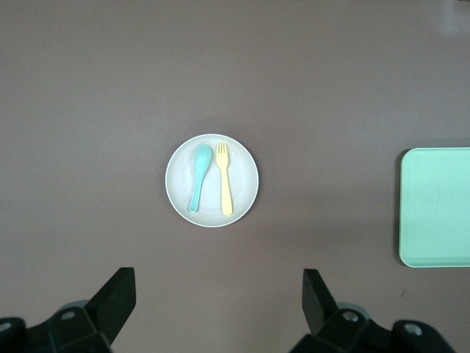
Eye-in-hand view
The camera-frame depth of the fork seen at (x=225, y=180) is sixty-two centimetres.
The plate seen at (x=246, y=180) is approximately twenty centimetres in width.
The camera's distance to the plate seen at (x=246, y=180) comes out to sixty-three centimetres.
